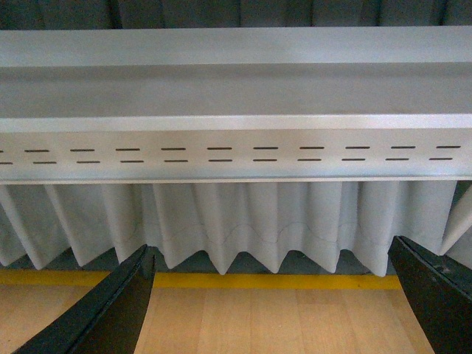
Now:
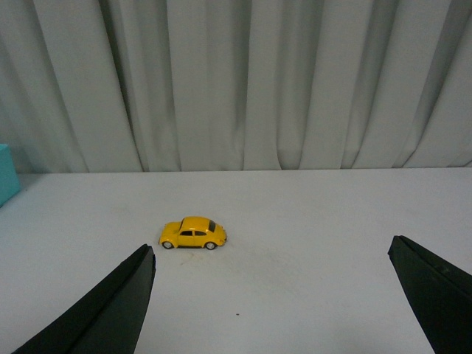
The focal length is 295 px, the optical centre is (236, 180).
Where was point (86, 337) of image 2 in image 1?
on the gripper
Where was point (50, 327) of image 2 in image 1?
on the gripper
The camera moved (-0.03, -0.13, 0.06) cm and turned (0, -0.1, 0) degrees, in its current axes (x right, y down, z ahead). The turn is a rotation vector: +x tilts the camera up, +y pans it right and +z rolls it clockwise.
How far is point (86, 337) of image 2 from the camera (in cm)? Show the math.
In image 1: it moves with the camera, so can't triangulate
Depth by eye ~ 6.7 cm
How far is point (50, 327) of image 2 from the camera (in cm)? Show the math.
In image 1: it moves with the camera, so can't triangulate
Depth by eye ~ 6.8 cm
